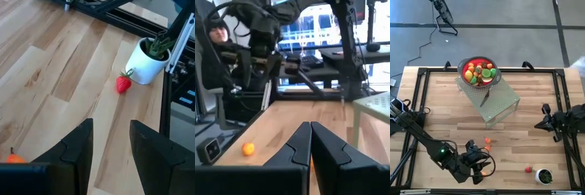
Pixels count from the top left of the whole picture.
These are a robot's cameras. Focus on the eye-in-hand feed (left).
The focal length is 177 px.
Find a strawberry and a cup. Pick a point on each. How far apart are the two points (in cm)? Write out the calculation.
Strawberry: pixel (122, 84), depth ~ 36.3 cm
Cup: pixel (145, 63), depth ~ 36.1 cm
Difference in the image plane ~ 6.2 cm
Depth difference = 36.3 - 36.1 = 0.2 cm
Distance = sqrt(difference in the image plane**2 + depth difference**2) = sqrt(6.2**2 + 0.2**2) = 6.2 cm
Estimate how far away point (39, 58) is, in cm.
37.3
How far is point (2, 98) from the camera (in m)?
0.302
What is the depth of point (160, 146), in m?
0.070
